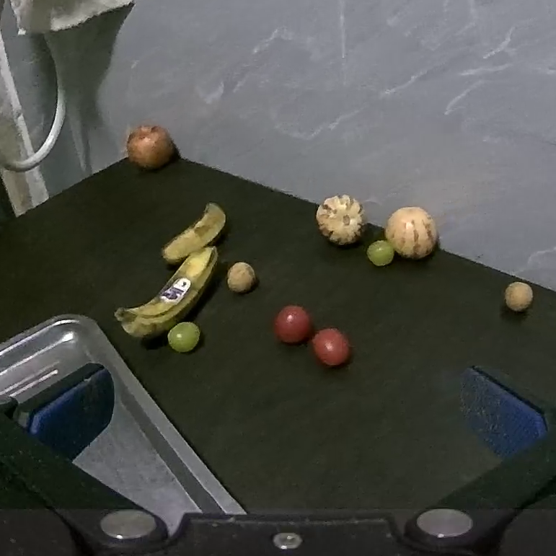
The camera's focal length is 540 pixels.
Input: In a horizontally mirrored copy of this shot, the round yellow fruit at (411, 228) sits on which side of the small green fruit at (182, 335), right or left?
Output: left
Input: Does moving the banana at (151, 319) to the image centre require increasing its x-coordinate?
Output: yes
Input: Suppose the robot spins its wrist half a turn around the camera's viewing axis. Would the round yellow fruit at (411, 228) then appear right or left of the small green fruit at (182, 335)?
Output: left
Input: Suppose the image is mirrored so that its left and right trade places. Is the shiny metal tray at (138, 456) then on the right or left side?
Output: right
